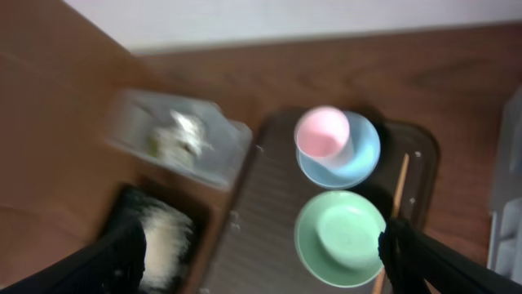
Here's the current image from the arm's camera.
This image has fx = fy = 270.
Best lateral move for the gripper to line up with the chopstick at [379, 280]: right.
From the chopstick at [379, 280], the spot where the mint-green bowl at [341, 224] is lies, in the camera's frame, 3.6cm to the left, 6.1cm up and 4.6cm forward.
